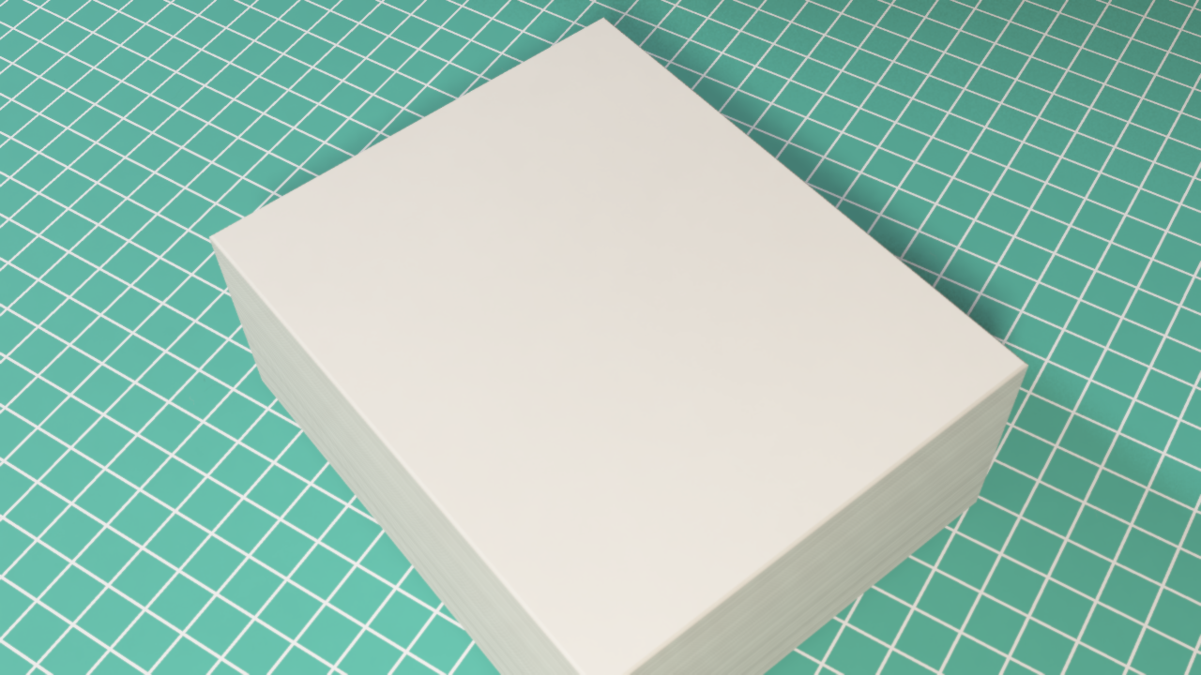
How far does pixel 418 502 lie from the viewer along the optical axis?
1.106 ft

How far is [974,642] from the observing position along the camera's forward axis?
0.373 metres

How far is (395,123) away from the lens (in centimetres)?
48.9

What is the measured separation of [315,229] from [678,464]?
117mm

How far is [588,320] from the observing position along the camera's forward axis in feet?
1.158

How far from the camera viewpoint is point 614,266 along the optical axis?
363 millimetres

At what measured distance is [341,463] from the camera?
0.393 metres

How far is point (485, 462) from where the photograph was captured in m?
0.329

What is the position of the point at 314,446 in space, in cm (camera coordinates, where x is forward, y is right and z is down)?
(41.2, -8.2, 3.2)

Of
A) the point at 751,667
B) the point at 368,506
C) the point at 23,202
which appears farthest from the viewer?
the point at 23,202

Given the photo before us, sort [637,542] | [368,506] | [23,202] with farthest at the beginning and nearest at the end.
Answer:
1. [23,202]
2. [368,506]
3. [637,542]

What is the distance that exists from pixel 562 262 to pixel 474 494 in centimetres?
7.0

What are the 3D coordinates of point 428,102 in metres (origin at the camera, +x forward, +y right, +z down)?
(0.495, -0.060, -0.081)

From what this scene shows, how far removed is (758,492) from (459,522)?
68mm

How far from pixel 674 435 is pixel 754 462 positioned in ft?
0.065

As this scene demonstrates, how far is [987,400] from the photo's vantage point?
0.340 m

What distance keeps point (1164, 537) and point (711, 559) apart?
150mm

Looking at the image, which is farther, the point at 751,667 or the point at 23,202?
the point at 23,202

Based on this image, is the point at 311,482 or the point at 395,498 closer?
the point at 395,498

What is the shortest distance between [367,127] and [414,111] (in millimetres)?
17

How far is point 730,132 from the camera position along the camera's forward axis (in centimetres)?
39.0

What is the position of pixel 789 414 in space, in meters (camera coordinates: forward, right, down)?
(0.335, 0.044, 0.018)

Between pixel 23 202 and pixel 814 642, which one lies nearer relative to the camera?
pixel 814 642
